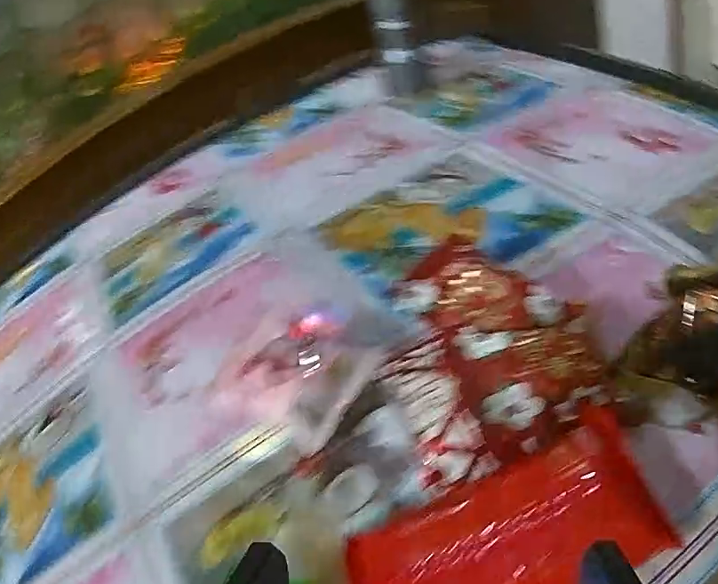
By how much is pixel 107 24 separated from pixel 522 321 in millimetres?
1233

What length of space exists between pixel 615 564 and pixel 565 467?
7.8 cm

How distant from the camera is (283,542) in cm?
19.1

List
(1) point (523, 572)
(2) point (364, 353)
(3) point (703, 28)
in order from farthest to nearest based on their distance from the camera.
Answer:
1. (3) point (703, 28)
2. (2) point (364, 353)
3. (1) point (523, 572)

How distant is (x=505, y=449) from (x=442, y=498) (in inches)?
1.08

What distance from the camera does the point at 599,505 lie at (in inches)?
5.84

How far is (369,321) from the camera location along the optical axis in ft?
0.887

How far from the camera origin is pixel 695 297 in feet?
0.586

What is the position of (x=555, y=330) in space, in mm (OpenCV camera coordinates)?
(76, 13, 202)

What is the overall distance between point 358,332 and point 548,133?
0.733 ft

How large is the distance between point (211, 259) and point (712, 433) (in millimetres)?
317

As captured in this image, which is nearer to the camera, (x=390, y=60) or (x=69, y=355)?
(x=69, y=355)

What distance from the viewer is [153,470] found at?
0.787ft

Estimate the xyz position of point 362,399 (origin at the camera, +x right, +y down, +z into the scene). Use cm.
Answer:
(0.1, 4.6, 23.2)

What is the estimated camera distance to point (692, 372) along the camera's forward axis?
17.3 centimetres

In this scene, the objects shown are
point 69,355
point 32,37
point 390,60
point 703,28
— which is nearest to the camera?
point 69,355

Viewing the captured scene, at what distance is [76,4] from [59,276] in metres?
0.920

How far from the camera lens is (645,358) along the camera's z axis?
0.611 ft

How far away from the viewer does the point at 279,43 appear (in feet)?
3.914

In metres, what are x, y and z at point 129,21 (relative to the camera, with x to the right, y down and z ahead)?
(-0.532, -0.639, 1.071)

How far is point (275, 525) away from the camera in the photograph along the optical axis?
0.649 feet

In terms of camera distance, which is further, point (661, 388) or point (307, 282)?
point (307, 282)

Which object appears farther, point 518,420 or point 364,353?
point 364,353
